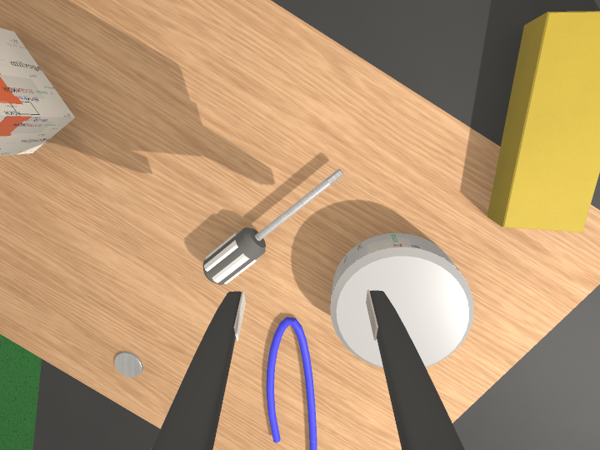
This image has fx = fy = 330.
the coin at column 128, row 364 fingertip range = 0.211 m
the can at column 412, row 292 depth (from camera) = 0.196 m
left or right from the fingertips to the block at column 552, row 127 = Right
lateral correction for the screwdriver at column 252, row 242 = Left
